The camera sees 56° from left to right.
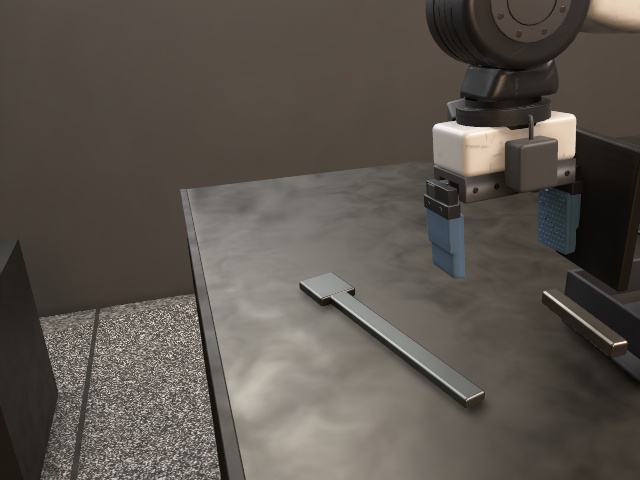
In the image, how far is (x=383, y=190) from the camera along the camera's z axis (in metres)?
0.978

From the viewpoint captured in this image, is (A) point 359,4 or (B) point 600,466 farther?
(A) point 359,4

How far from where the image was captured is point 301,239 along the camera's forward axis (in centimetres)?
80.9

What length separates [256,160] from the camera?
7.251 ft

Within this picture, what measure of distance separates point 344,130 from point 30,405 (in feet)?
4.501

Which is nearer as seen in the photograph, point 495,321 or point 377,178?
point 495,321

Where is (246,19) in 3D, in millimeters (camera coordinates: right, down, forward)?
(-244, -733, 2020)

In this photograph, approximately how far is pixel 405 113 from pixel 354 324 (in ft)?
5.901

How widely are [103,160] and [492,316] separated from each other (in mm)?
1759

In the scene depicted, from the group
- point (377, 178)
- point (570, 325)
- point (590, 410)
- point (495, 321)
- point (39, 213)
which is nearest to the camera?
point (590, 410)

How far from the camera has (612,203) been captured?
45.2 centimetres

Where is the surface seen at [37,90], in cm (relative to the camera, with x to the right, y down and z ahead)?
(-90.1, -47.7, 193.9)

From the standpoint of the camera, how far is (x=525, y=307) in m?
0.622

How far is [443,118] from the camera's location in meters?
2.338

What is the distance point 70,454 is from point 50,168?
959mm

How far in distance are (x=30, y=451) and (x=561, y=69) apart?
2225 millimetres

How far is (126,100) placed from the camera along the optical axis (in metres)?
2.019

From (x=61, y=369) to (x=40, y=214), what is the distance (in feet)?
1.784

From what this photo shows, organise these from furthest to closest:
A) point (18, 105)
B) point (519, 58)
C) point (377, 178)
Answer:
point (18, 105) → point (377, 178) → point (519, 58)

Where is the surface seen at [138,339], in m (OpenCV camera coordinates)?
(-0.615, 0.337, 2.058)

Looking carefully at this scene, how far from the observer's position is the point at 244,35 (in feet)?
6.685

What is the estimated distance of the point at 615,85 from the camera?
8.136 feet

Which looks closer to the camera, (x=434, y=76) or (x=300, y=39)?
(x=300, y=39)
